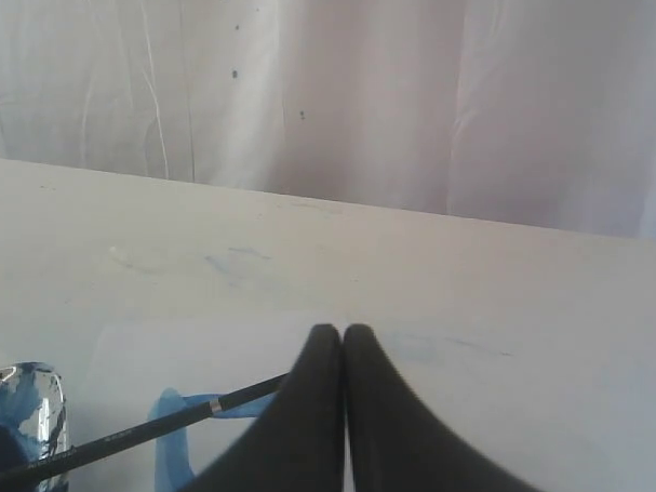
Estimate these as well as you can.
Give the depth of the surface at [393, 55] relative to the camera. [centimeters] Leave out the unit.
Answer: 70.5
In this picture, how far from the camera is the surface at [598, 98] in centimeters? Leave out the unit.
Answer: 66.4
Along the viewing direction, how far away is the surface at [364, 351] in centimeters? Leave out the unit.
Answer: 10.2
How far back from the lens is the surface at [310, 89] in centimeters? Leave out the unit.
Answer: 75.7
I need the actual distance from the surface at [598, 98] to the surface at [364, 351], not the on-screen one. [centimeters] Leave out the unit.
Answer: 68.3
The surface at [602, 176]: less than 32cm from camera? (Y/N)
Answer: N
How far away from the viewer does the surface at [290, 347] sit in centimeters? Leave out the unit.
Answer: 45.4
